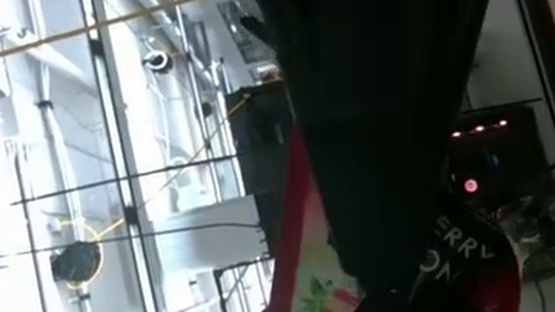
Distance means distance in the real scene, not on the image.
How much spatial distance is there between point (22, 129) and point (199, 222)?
128.2cm

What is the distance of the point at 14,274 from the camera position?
10.250 feet

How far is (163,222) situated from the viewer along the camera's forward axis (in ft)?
12.703

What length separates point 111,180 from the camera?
12.544 ft

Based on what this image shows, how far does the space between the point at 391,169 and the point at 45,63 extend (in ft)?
13.436

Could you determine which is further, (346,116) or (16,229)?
(16,229)

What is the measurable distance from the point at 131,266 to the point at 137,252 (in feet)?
0.352

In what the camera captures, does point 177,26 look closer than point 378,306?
No

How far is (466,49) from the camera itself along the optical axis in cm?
8.4

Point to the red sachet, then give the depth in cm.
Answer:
(431,265), 9.6 cm

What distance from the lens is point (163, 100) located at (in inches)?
169.47

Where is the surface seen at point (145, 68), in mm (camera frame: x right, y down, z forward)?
(-1052, -701, 4356)

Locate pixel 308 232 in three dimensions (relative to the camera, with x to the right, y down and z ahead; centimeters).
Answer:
(0.7, 1.7, 10.9)

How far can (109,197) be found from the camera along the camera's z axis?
3.790 meters

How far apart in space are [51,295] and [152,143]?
53.32 inches

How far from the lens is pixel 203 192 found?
3.953 meters

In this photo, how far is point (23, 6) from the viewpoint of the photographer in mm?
3825
